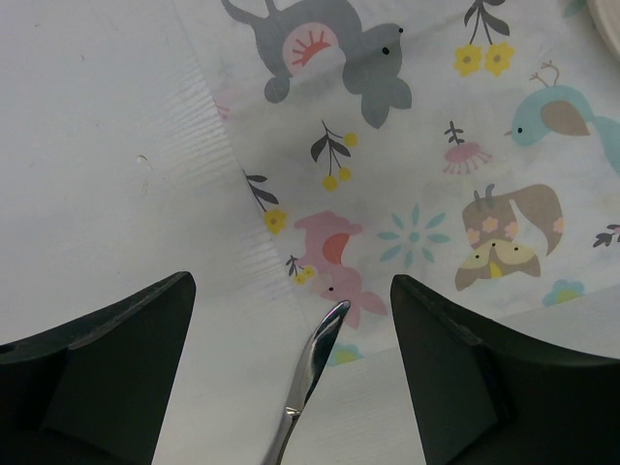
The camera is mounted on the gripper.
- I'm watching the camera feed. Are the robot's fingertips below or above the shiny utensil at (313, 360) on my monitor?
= above
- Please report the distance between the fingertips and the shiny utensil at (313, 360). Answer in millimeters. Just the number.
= 117
